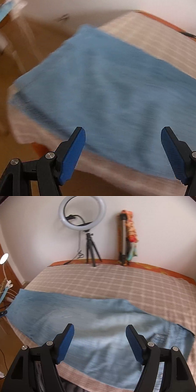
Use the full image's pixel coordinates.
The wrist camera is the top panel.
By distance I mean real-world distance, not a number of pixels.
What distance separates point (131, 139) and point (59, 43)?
863 millimetres

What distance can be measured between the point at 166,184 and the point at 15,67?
0.869 meters

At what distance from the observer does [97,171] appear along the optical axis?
0.161 meters

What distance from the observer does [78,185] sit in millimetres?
430

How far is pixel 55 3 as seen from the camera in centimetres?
74.8

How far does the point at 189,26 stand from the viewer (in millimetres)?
440

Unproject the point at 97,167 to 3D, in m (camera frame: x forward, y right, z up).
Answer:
(0.160, -0.004, -0.092)

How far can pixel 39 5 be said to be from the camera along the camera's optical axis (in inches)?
32.28

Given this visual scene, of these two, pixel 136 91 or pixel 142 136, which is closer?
pixel 142 136

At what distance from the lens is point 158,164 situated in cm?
15.3

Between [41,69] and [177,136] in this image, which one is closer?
[177,136]

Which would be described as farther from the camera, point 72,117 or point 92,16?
point 92,16

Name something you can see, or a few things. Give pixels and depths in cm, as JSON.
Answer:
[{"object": "pants", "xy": [117, 89], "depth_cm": 21.4}, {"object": "bed", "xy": [158, 36], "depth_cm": 36.0}]

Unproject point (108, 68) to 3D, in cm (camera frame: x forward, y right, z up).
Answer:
(23.8, 1.9, 5.3)

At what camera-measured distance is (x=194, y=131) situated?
0.592 ft

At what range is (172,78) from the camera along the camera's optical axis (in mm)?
246

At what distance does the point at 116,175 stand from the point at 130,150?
0.126 feet

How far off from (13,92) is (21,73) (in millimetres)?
560
